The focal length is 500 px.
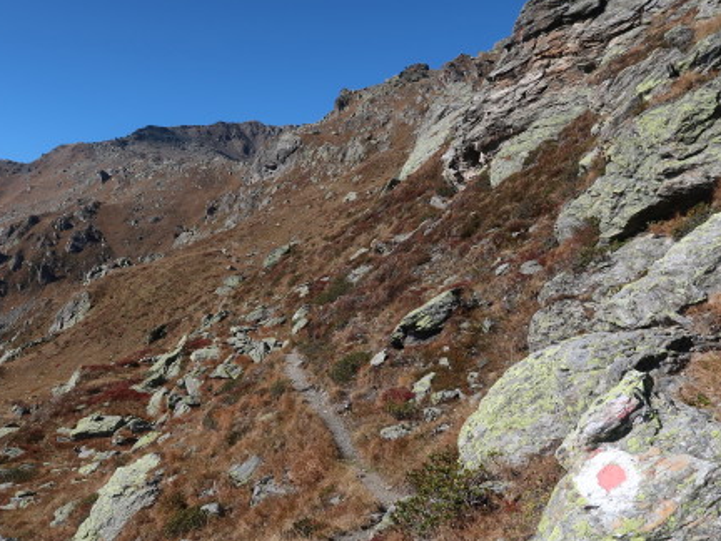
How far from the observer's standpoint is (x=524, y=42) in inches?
1897

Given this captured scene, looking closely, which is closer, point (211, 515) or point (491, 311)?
point (211, 515)

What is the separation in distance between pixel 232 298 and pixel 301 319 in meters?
24.6

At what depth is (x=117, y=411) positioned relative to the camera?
131ft

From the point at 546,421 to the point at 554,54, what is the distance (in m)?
40.2

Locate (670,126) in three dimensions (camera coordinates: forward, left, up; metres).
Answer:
(22.52, -12.31, 5.70)

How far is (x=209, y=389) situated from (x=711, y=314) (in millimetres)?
30480

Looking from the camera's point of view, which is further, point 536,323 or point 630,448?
point 536,323

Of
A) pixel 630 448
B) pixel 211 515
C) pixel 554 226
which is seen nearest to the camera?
pixel 630 448

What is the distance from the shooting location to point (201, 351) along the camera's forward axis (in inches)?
1739

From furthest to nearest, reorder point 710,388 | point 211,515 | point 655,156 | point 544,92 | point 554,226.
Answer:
1. point 544,92
2. point 554,226
3. point 655,156
4. point 211,515
5. point 710,388

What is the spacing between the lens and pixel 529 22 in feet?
158

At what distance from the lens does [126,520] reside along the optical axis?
20.4 meters

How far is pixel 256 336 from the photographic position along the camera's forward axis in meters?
42.5

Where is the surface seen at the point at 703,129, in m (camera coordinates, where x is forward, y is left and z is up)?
(21.58, -12.99, 5.29)

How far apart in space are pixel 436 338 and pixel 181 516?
529 inches

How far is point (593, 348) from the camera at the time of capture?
44.9 feet

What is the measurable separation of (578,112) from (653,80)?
9861mm

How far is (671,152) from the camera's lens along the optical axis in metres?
21.7

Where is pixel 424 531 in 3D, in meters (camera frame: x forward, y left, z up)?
(11.47, -1.46, -6.18)

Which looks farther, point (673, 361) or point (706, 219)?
point (706, 219)

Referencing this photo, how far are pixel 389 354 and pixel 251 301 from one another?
35.4 m

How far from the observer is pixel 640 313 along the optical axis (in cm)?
1517
